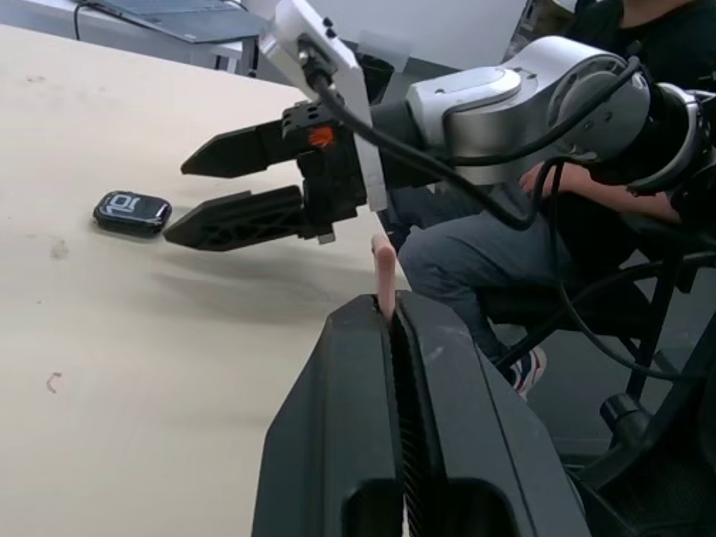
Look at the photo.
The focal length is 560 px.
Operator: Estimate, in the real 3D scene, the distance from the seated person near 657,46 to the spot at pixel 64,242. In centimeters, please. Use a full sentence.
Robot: The distance of the seated person near 657,46 from the spot at pixel 64,242 is about 96.7 cm.
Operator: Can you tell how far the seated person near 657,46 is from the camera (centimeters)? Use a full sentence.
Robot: The seated person near 657,46 has a depth from the camera of 91.2 cm.
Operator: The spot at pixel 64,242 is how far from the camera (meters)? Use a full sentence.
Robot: The distance between the lens and the spot at pixel 64,242 is 0.279 m.
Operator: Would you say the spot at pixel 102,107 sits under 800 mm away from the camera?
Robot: Yes.
